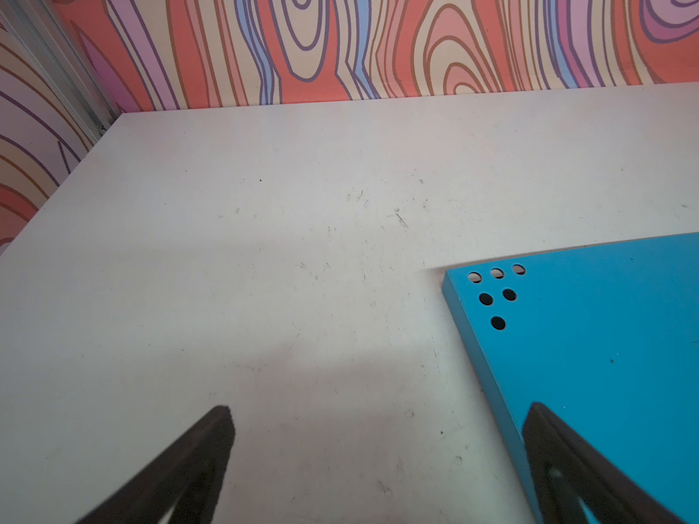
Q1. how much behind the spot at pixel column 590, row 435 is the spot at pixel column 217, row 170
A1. Roughly 0.171 m.

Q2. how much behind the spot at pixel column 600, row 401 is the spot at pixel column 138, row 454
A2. Roughly 0.021 m.

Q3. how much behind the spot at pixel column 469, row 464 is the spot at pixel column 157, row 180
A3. Roughly 0.155 m.

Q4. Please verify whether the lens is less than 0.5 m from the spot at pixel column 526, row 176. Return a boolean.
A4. True

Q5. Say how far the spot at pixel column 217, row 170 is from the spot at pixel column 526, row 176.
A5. Roughly 0.296 m.

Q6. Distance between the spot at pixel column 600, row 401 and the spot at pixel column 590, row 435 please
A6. Roughly 0.017 m.

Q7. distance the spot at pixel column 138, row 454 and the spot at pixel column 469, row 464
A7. Roughly 0.161 m.

